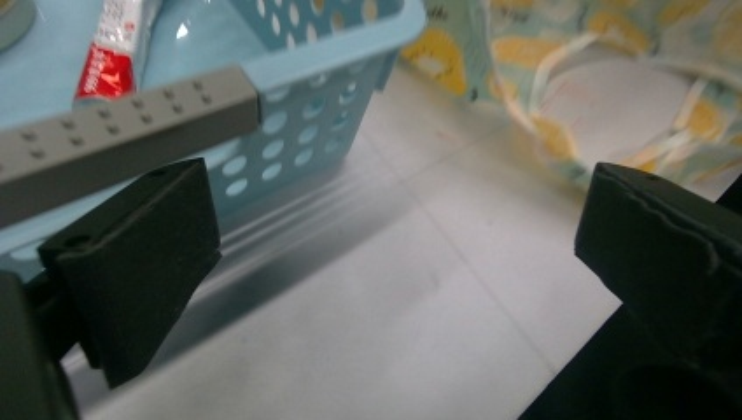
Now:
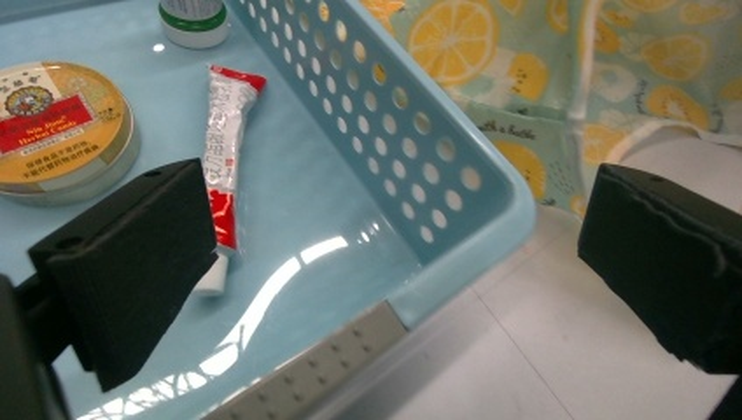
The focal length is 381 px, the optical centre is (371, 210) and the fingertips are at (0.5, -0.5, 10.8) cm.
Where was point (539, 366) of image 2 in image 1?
[461, 246]
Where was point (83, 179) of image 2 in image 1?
out of view
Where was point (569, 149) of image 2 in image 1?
[477, 23]
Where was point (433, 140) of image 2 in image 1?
out of view
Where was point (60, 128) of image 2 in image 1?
out of view
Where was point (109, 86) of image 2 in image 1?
out of view
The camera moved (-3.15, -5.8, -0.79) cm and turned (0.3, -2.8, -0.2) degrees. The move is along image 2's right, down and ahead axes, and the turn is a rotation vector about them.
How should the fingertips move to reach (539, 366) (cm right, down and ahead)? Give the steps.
Same point in image 1: (461, 246)
Lens distortion: small
With the camera's turn undone = (461, 246) rotated by (-0.3, 2.8, 0.2) degrees = (481, 249)
Parallax in y = 249 - 366 = -117 px
Pixels from centre = 249 - 210 = 39 px
Depth = (focal length × move down - pixels from centre × move ahead) / parallax = (381 × (-5.8) - 39 × (-0.79)) / (-117) = (-2209.8 - (-30.81)) / (-117) = -2178.99 / (-117) = 18.6 cm
Right of the camera = (x - centre x) × depth / focal length = (539 - 371) × 18.6 / 381 = 8.2 cm
Down from the camera = (y - centre y) × depth / focal length = (366 - 210) × 18.6 / 381 = 7.6 cm
Offset = (right, down, depth) - fingertips = (8.2, 7.6, 18.6) - (0.5, -0.5, 10.8) = (7.7, 8.1, 7.8) cm
Would the fingertips close on that exact spot? no
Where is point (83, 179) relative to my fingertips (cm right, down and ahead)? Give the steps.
Same point in image 1: out of view, so can't triangulate
Estimated depth ≈ 16.9 cm
Right of the camera = (x - centre x) × depth / focal length = (83 - 371) × 16.9 / 381 = -12.8 cm
Down from the camera = (y - centre y) × depth / focal length = (179 - 210) × 16.9 / 381 = -1.4 cm
Offset = (right, down, depth) - fingertips = (-12.8, -1.4, 16.9) - (0.5, -0.5, 10.8) = (-13.3, -0.9, 6.1) cm
Would the fingertips close on that exact spot? no
